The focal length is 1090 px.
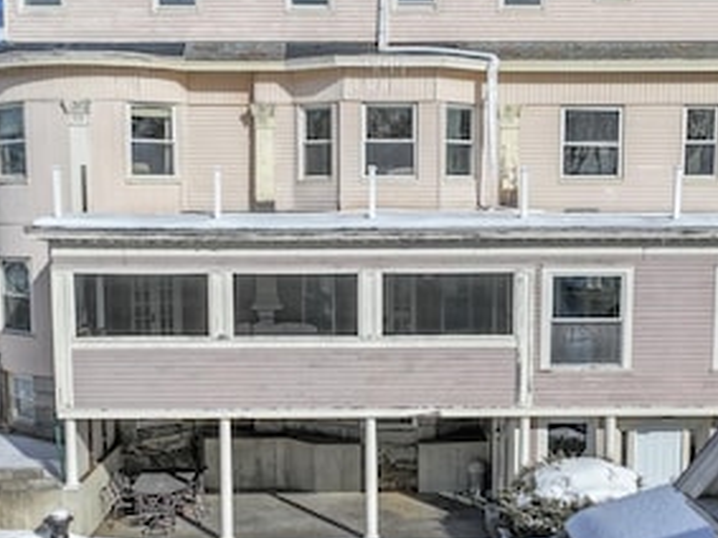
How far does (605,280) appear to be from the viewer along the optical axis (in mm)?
17324

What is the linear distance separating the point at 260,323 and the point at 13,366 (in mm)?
6120

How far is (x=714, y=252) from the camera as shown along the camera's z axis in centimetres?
1721

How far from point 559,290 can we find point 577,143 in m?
5.67

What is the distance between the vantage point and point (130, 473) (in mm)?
19875

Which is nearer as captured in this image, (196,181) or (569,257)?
(569,257)

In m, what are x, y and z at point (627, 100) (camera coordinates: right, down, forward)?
(5.34, -3.32, 21.94)

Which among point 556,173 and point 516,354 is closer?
point 516,354

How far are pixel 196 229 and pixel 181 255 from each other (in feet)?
1.78

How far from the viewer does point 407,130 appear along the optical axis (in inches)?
828

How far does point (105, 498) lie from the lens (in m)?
18.3

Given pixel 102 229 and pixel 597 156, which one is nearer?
pixel 102 229

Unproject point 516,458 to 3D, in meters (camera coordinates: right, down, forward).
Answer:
(2.60, 3.12, 17.72)

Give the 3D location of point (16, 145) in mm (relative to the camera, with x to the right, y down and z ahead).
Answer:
(-6434, -2288, 20674)

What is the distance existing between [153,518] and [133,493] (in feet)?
4.05

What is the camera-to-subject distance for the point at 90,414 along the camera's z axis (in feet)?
55.9

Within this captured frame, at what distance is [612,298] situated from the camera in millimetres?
17361

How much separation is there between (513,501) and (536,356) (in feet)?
7.97

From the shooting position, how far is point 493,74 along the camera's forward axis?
21236 mm

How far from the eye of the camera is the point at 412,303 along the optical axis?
56.5ft

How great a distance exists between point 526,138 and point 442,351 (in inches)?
256
